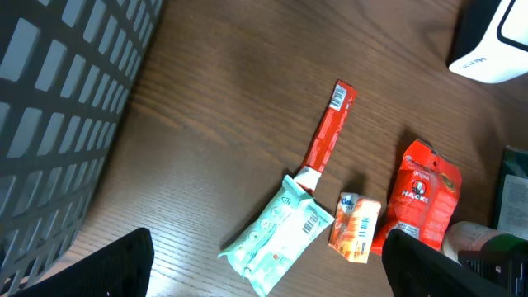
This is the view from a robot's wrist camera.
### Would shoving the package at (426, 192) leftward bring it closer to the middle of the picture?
yes

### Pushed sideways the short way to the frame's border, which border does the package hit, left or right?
right

